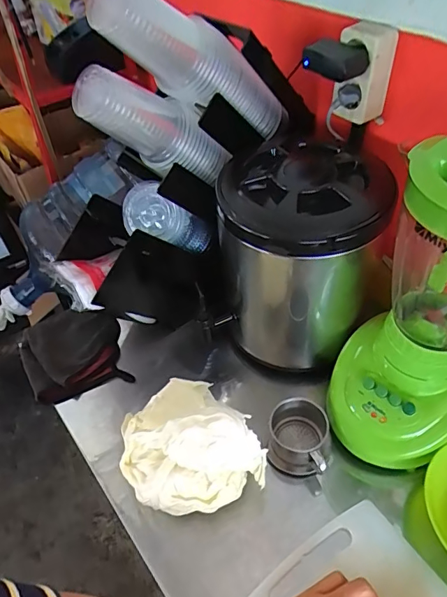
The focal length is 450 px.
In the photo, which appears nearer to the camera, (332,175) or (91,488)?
(332,175)

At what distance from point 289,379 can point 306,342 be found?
71 mm

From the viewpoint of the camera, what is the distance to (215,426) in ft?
1.606

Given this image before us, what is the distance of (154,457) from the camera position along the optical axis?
0.530m

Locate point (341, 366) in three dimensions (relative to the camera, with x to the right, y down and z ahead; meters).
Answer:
(0.162, 0.093, 0.611)

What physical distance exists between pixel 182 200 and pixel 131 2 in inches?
9.56

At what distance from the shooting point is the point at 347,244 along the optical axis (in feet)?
1.614

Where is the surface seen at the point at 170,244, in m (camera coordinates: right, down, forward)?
(-0.076, -0.078, 0.646)

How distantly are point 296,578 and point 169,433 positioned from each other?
220 millimetres

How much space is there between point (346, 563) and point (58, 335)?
527 millimetres

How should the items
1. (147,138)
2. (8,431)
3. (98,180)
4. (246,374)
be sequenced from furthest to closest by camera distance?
(8,431), (98,180), (246,374), (147,138)

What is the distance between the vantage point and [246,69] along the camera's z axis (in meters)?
0.558

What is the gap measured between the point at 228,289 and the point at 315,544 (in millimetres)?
359

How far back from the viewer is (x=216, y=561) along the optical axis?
0.515 m

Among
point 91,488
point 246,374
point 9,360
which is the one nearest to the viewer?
point 246,374

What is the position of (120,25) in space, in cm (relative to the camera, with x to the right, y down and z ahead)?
(-11.0, -29.0, 47.5)

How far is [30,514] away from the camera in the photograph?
1331 millimetres

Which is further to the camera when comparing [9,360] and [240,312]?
[9,360]

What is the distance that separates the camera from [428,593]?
0.472 m

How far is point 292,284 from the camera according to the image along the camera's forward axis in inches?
25.57

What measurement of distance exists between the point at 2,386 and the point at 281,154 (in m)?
1.448

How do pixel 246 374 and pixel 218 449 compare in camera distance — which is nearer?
pixel 218 449

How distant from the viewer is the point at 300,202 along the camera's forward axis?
1.692ft
